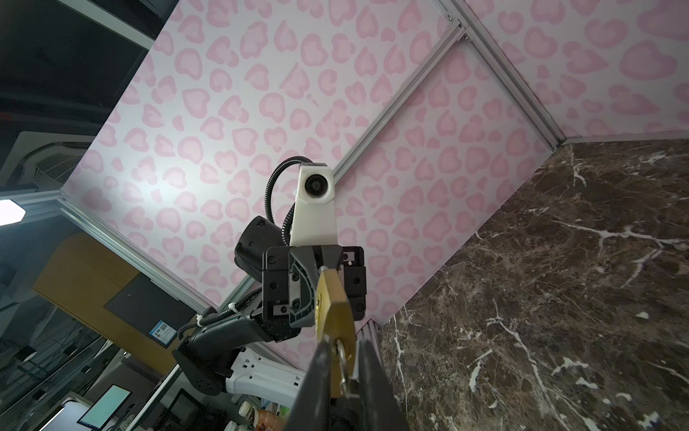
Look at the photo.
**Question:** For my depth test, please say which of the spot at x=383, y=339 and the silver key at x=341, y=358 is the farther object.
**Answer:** The spot at x=383, y=339.

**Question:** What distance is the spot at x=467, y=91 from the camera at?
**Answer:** 65.4 cm.

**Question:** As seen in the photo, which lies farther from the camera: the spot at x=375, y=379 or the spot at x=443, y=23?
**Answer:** The spot at x=443, y=23.

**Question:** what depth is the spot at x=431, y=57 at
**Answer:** 60.2 cm.

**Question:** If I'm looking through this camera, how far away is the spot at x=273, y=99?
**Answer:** 64.6 cm.

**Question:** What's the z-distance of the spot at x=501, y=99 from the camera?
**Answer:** 66.0 cm.

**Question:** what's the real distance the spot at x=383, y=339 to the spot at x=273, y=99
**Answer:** 69.2 cm.

